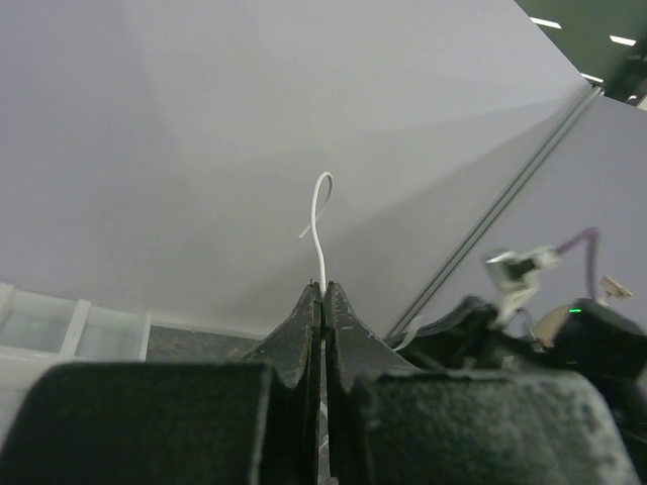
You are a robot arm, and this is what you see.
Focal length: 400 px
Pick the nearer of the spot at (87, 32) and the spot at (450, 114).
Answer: The spot at (87, 32)
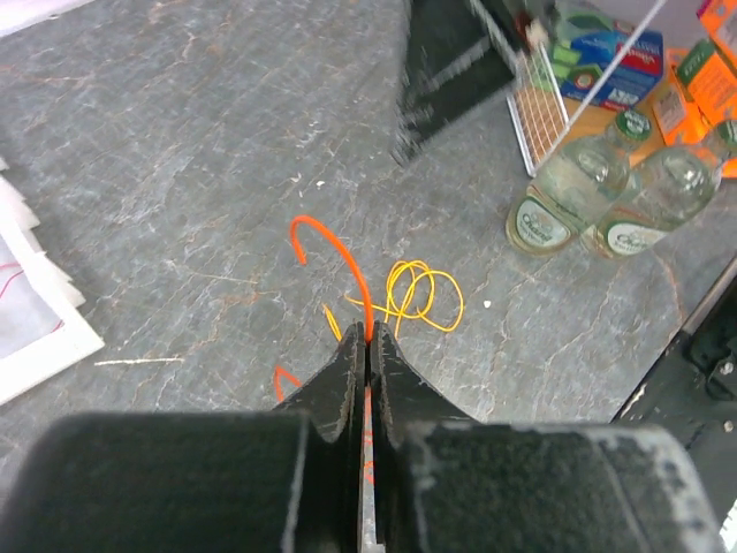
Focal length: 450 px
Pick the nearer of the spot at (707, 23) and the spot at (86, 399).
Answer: The spot at (86, 399)
